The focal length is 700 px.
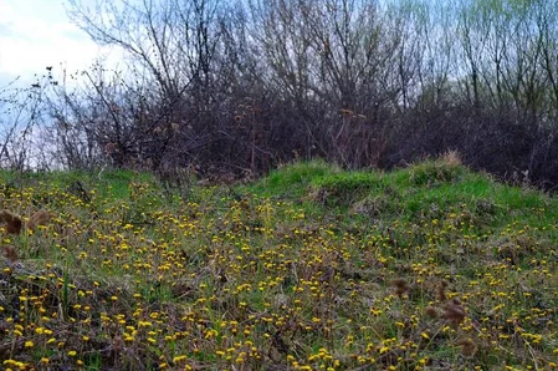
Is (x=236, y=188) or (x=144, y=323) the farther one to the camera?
(x=236, y=188)

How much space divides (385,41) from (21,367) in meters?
15.0

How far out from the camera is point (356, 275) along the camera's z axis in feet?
18.9

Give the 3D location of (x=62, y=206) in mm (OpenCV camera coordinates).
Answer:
(-2071, 196, 6604)

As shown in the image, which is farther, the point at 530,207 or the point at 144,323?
the point at 530,207

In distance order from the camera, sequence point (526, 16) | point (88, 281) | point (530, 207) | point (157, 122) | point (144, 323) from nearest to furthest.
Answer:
point (144, 323) < point (88, 281) < point (530, 207) < point (157, 122) < point (526, 16)

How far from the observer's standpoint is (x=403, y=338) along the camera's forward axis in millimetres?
4257

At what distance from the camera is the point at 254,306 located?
4641 millimetres

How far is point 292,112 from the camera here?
1511cm

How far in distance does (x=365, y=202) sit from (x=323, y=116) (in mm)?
7334

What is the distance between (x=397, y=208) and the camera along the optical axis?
8016 millimetres

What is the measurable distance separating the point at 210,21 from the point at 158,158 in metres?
6.71

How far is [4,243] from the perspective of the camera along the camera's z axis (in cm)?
481

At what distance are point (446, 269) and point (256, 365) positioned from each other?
289 centimetres

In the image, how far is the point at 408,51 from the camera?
17.6 metres

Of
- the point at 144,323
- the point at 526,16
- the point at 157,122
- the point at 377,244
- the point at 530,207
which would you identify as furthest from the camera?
the point at 526,16

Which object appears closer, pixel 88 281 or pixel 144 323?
pixel 144 323

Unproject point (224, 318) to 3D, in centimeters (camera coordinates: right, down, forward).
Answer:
(-34, 82, 432)

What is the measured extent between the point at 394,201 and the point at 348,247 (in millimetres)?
1934

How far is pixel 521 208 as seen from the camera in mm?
8417

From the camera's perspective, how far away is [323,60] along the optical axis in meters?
16.4

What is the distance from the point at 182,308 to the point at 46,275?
861 millimetres

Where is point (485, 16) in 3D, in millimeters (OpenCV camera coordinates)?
(6089, -4978, 20999)
